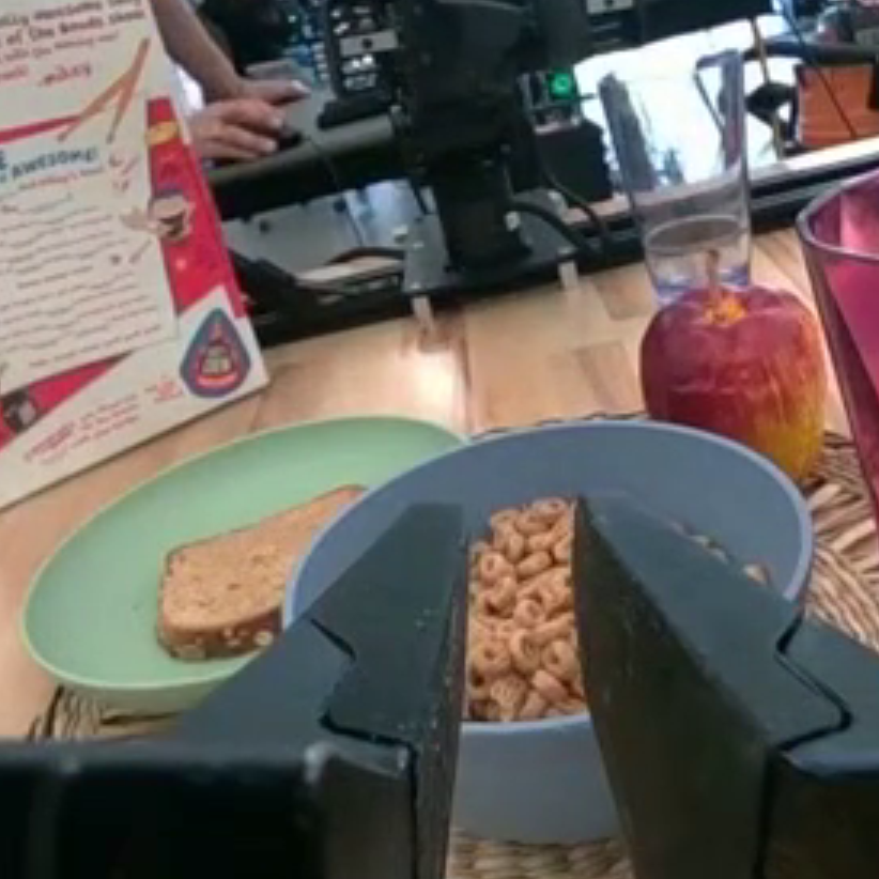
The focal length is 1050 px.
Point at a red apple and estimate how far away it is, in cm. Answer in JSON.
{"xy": [736, 341], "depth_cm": 39.1}
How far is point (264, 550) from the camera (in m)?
0.436
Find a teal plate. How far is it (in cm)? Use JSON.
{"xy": [88, 623], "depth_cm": 40.9}
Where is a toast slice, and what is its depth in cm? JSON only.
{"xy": [222, 572], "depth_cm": 42.5}
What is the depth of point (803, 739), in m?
0.061
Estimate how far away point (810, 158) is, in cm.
81.9
